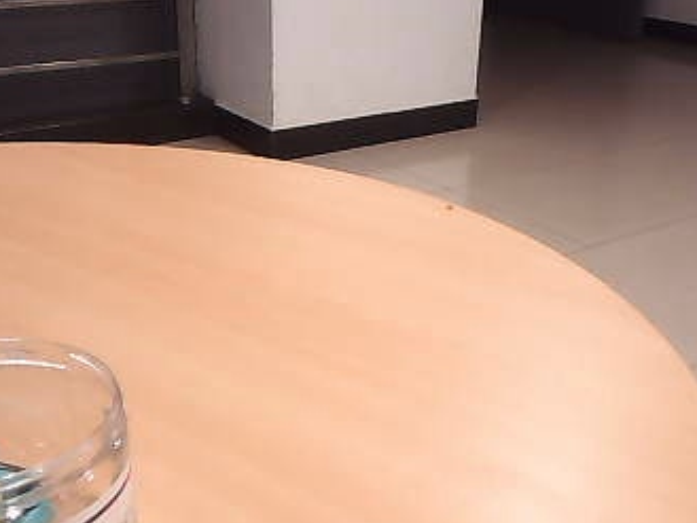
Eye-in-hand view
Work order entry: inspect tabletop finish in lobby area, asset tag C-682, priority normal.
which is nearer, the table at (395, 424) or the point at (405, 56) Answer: The table at (395, 424)
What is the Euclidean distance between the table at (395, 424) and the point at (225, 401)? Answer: 3.2in
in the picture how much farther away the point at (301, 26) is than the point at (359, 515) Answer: 120.7in
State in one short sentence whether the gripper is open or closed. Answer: No gripper is clearly visible, so its state can't be told from this photo.
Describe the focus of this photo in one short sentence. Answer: The photo looks somewhat soft and lacks fine detail.
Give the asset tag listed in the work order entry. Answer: C-682
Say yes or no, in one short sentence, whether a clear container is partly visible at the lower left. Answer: Yes, part of a clear container is visible at the lower left.
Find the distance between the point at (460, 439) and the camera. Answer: 16.8in
